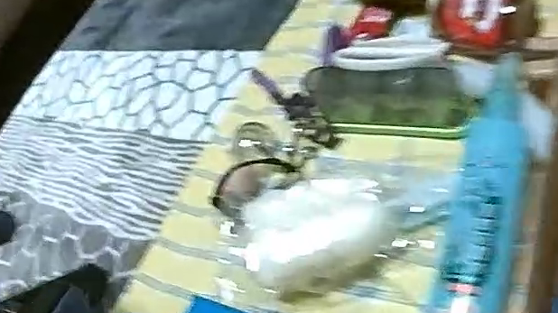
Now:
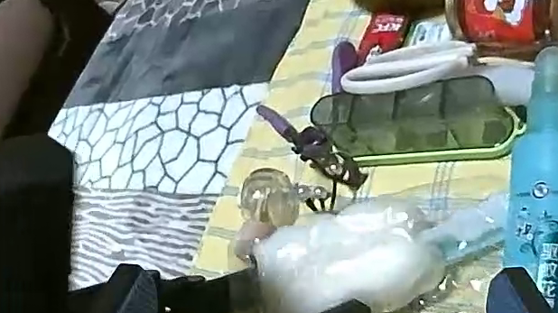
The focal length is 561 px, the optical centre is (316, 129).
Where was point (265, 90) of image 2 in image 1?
[258, 57]
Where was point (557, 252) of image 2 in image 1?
[492, 215]
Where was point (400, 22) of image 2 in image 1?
[387, 15]
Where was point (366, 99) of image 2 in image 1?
[351, 74]
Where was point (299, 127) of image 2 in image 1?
[288, 92]
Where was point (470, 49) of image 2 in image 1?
[444, 46]
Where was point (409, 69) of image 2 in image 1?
[391, 55]
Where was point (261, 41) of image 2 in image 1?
[258, 14]
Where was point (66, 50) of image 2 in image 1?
out of view
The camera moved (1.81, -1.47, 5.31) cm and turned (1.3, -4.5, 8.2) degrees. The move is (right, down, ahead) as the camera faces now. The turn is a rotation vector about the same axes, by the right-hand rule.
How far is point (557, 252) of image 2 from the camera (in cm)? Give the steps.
In image 1: (492, 215)
Lens distortion: too large to triangulate
Depth ≈ 19.2 cm
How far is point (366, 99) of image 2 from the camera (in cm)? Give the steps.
In image 1: (351, 74)
Lens distortion: small
With the camera's turn undone = (351, 74) rotated by (-1.3, 4.5, -8.2) degrees = (388, 79)
Disparity in x = 388 - 366 = 22 px
Pixels from centre = 388 - 316 = 72 px
Depth = (focal length × move right - pixels from centre × move ahead) / disparity = (561 × 1.81 - 72 × 5.31) / 22 = (1015.41 - 382.32) / 22 = 633.09 / 22 = 28.8 cm
